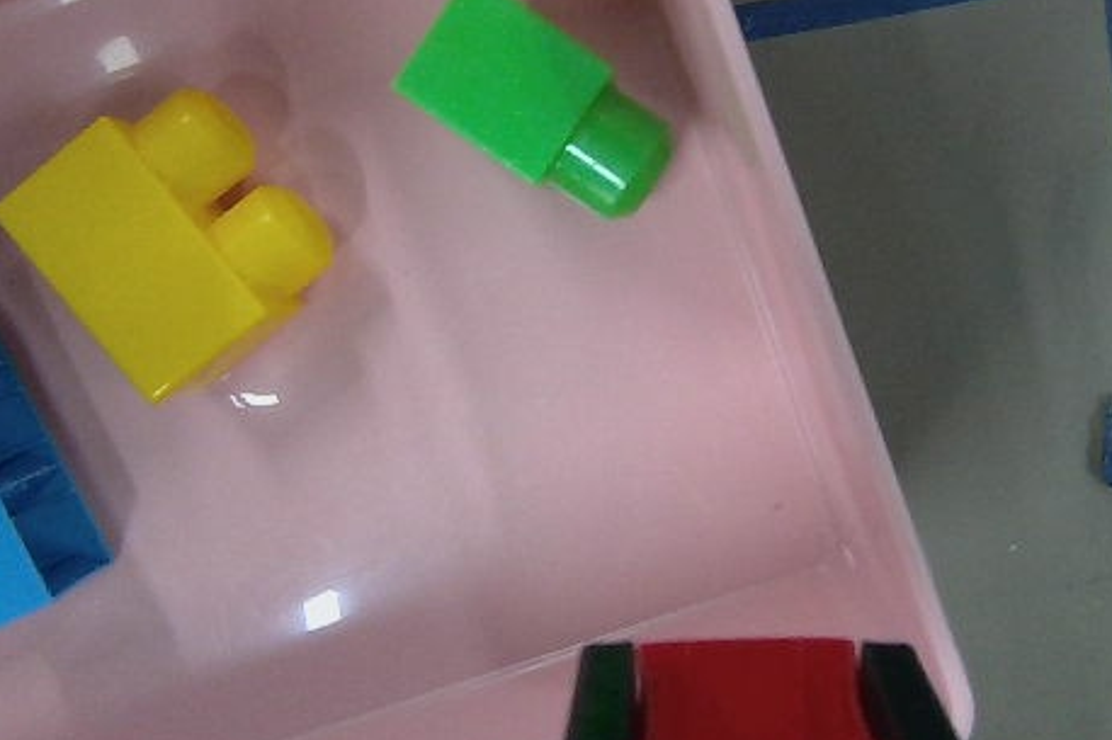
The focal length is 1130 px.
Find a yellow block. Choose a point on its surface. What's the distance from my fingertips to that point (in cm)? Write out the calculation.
Where the fingertips would meet: at (746, 712), depth ≈ 16.0 cm
Yellow block: at (176, 282), depth ≈ 27.6 cm
Ahead = object depth - fingertip depth = 27.6 - 16.0 = 11.6 cm
Right of the fingertips ≈ -13.1 cm
Down from the fingertips ≈ -6.3 cm
Distance = √(ahead² + right² + down²) = √(11.6² + (-13.1)² + (-6.3)²) = 18.6 cm
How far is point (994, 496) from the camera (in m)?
0.32
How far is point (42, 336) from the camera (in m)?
0.31
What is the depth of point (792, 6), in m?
0.30
